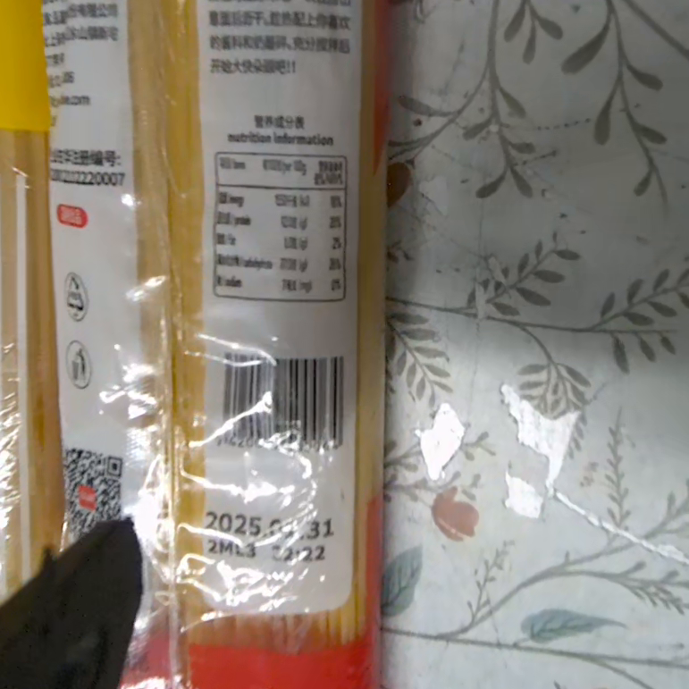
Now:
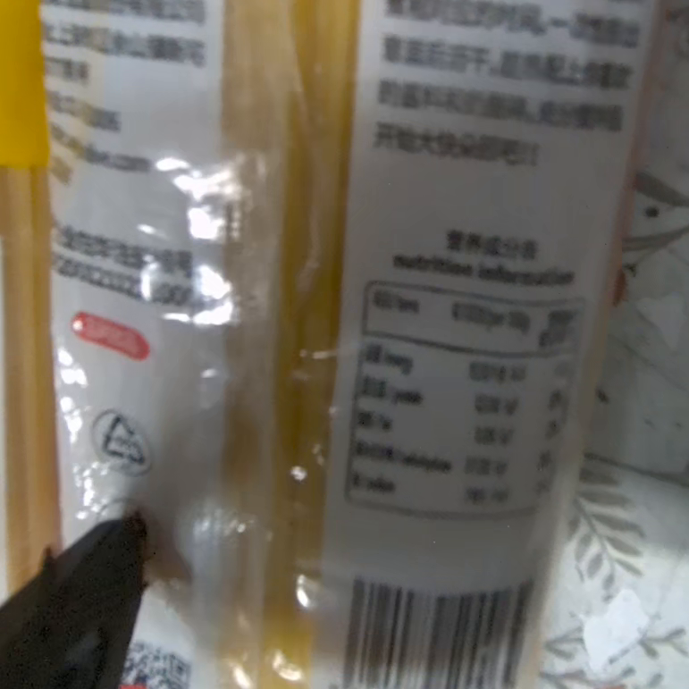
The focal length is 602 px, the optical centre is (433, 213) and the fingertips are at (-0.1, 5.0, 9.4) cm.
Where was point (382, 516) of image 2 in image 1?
[235, 303]
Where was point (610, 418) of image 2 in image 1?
[413, 271]
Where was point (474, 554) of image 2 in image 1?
[293, 328]
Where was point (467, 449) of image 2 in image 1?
[280, 252]
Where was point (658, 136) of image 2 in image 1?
[412, 72]
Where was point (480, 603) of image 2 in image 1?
[304, 367]
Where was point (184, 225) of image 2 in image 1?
[109, 132]
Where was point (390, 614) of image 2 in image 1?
[248, 379]
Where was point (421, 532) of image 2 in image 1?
[258, 312]
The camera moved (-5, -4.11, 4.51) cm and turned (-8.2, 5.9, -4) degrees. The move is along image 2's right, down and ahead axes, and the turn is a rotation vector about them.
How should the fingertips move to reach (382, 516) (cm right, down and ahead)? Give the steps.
Same point in image 1: (235, 303)
Lens distortion: small
Without the rotation = (235, 303) rotated by (8.2, -5.9, 4) degrees = (163, 201)
Parallax in y = 201 - 516 = -315 px
Pixels from centre = 201 - 213 = -12 px
Depth = (focal length * move down - pixels from centre * move ahead) / parallax = (602 * (-4.11) - (-12) * 4.51) / (-315) = (-2474.22 - (-54.12)) / (-315) = -2420.1 / (-315) = 7.7 cm
Right of the camera ~ -0.6 cm
Down from the camera ~ 3.6 cm
Offset = (right, down, depth) - fingertips = (-0.6, 3.6, 7.7) - (-0.1, 5.0, 9.4) = (-0.5, -1.4, -1.7) cm
Is that point where the fingertips would close? no
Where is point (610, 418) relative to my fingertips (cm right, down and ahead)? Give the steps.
Same point in image 1: (413, 271)
Lens distortion: small
Without the rotation = (413, 271) rotated by (8.2, -5.9, 4) degrees = (350, 181)
Parallax in x = 350 - 610 = -260 px
Pixels from centre = 350 - 433 = -83 px
Depth = (focal length * move right - pixels from centre * move ahead) / parallax = (602 * (-5) - (-83) * 4.51) / (-260) = (-3010 - (-374.33)) / (-260) = -2635.67 / (-260) = 10.1 cm
Right of the camera ~ 3.0 cm
Down from the camera ~ 3.3 cm
Offset = (right, down, depth) - fingertips = (3.0, 3.3, 10.1) - (-0.1, 5.0, 9.4) = (3.1, -1.7, 0.7) cm
Is that point where the fingertips would close? maybe
